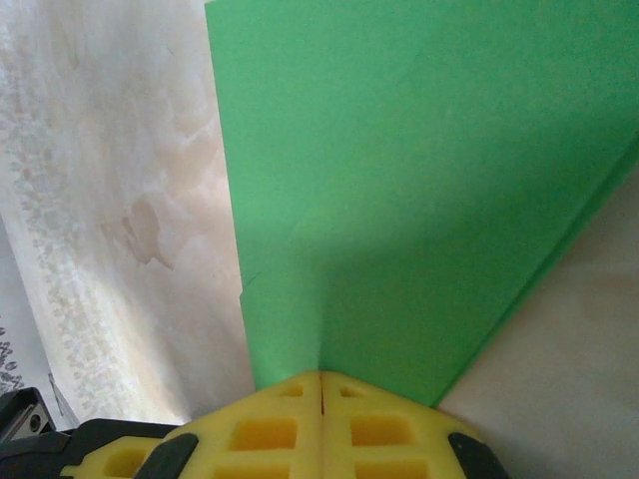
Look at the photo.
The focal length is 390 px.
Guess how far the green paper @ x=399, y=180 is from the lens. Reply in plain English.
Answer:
Maybe 2.6in.
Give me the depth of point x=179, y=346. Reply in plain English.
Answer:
It's about 6.3in away.
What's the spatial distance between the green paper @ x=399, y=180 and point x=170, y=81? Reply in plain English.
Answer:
roughly 3.1in
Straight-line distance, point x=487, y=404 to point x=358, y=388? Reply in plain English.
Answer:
It comes to 1.0in.
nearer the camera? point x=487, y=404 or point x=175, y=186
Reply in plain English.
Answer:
point x=487, y=404
